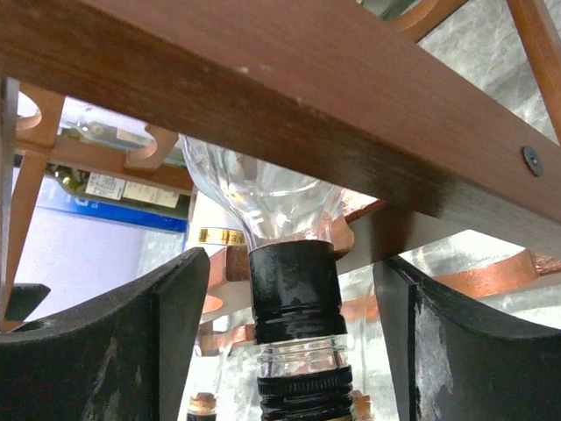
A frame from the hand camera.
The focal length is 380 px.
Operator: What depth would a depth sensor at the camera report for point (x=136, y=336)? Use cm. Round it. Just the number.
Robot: 9
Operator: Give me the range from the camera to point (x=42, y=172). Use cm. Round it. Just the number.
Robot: 41
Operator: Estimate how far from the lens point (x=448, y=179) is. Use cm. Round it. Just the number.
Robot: 7
